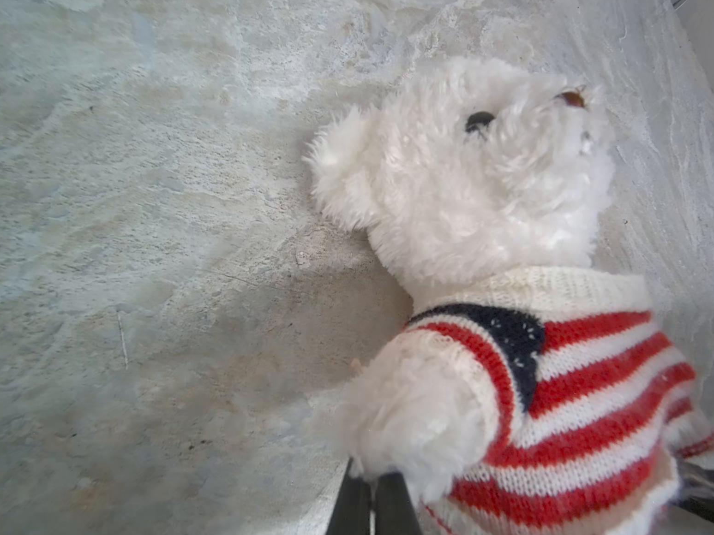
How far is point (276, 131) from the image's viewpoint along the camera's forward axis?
195 millimetres

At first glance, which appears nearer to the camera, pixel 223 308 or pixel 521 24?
pixel 223 308

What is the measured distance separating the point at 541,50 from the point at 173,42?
1.146 ft

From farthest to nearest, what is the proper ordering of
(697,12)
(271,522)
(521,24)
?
1. (697,12)
2. (521,24)
3. (271,522)

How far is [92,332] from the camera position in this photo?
137mm

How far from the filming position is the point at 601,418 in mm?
101

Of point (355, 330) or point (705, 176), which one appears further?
point (705, 176)

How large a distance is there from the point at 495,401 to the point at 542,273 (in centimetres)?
5.3

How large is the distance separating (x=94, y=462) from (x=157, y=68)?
18.5 centimetres

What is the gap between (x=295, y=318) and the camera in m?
0.17

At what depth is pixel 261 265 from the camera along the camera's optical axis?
0.550 ft

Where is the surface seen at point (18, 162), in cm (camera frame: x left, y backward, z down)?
(15.0, -14.8, -4.4)

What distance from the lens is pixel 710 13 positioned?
53.8 cm

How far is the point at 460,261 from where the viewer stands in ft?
0.44

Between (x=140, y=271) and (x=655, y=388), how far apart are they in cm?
23.0

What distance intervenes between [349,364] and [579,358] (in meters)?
0.11

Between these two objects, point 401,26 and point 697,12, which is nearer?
point 401,26

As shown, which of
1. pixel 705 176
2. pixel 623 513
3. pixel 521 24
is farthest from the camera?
pixel 705 176

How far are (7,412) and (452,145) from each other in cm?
20.5

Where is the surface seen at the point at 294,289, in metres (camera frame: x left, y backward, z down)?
(0.034, -0.170, 0.012)

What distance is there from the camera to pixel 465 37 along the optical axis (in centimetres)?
29.2

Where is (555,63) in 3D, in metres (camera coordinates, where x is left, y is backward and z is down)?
(-0.217, -0.336, -0.207)

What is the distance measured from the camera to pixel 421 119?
14.9 cm
